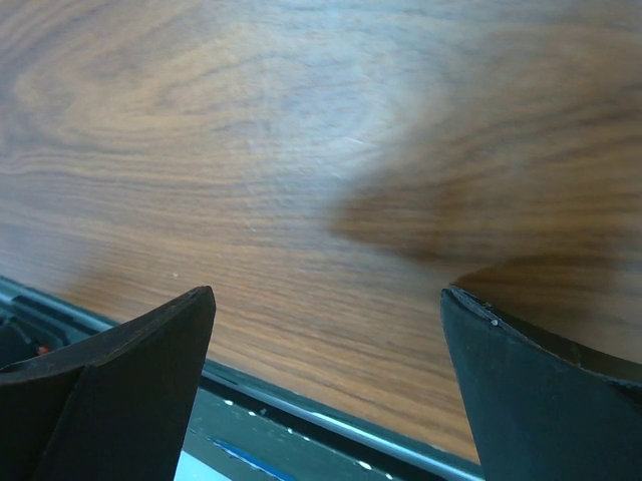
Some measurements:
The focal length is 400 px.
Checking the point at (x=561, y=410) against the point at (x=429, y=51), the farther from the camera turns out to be the point at (x=429, y=51).
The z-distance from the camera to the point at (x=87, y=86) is 21.0 centimeters.
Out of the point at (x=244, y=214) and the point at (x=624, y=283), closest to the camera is the point at (x=624, y=283).
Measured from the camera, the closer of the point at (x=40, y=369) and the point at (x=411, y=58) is the point at (x=40, y=369).
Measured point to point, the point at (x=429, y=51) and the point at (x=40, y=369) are 12.4 centimeters apart.
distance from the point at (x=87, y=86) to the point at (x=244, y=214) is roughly 11.5 centimeters
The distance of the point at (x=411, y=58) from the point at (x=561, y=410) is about 10.1 centimeters.
